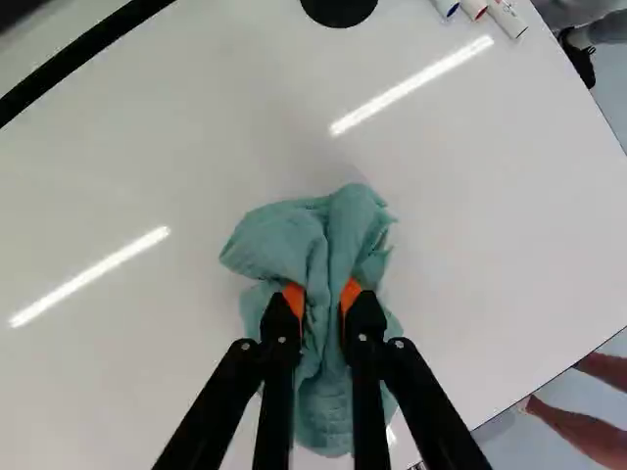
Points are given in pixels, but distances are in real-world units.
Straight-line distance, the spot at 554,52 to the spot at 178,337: 54.5 centimeters.
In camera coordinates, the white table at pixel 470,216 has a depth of 26.2 centimeters.
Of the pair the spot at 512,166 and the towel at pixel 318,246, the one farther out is the spot at 512,166.
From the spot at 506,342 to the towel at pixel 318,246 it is 27.3 centimeters.
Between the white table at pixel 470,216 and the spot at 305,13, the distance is 29.7 centimeters.
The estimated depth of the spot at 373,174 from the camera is 26.3 centimeters.
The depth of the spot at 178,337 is 26.6 centimeters.
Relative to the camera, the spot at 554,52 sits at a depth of 25.6 centimeters.
